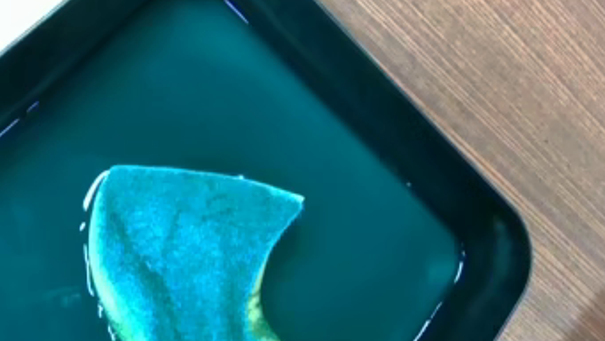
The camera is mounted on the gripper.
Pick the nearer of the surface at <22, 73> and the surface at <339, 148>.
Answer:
The surface at <22, 73>.
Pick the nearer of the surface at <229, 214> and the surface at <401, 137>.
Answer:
The surface at <229, 214>.
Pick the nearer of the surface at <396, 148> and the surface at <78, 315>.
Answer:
The surface at <78, 315>.
